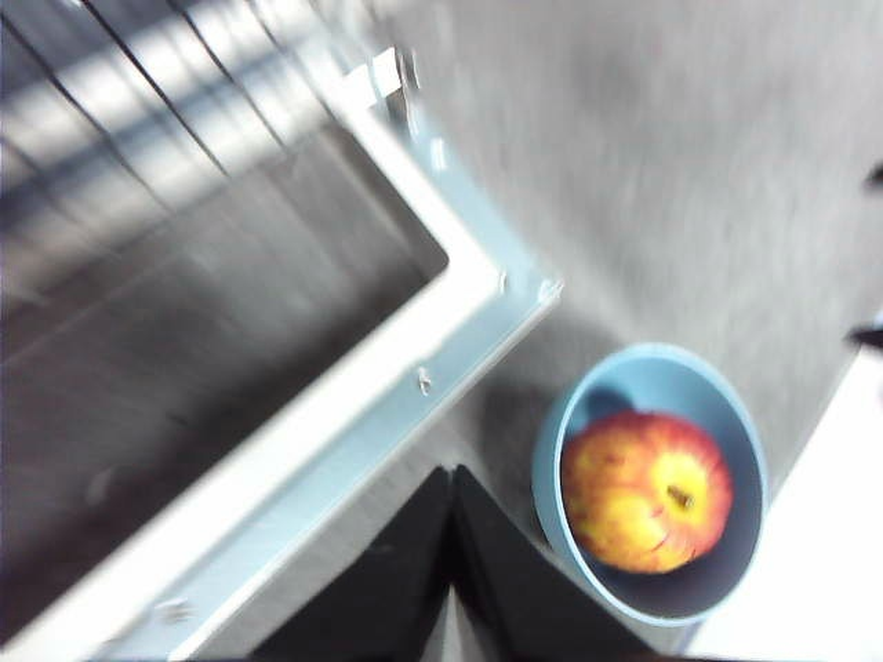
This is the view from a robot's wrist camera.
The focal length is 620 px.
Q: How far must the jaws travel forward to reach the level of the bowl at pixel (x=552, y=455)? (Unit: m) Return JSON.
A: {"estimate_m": 0.130}
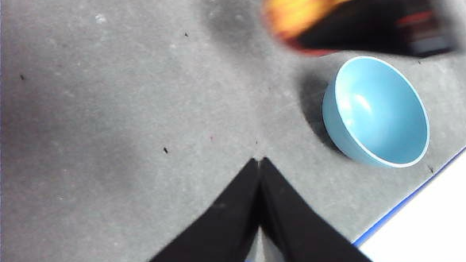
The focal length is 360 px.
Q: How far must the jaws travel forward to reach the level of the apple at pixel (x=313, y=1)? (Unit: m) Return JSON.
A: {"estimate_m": 0.131}
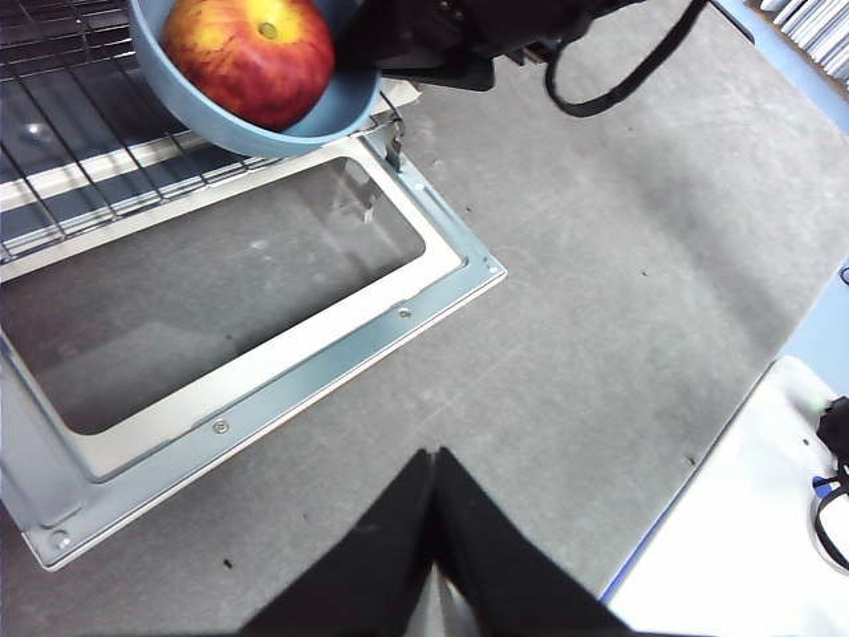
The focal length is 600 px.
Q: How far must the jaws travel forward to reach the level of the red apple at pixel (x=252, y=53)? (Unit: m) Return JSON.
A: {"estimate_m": 0.187}
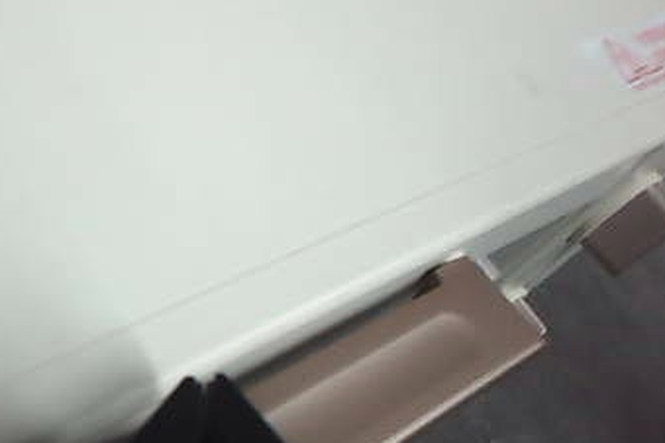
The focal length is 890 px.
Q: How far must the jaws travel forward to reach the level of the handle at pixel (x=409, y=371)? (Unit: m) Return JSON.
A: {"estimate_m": 0.056}
